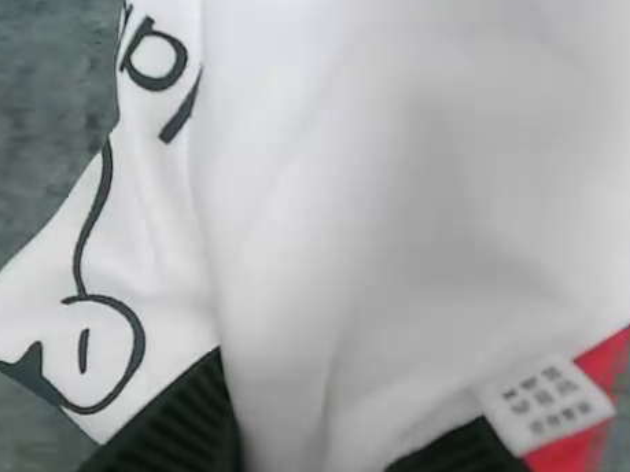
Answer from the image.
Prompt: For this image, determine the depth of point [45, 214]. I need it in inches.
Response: Roughly 10.0 inches.

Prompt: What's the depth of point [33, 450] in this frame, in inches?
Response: Estimated at 9.6 inches.

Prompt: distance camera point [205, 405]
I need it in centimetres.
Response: Looks like 10.5 centimetres.

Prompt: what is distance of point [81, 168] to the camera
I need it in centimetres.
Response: Depth: 26.0 centimetres.

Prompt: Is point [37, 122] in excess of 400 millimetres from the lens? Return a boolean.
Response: false

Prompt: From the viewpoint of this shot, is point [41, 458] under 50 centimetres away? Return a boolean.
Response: true

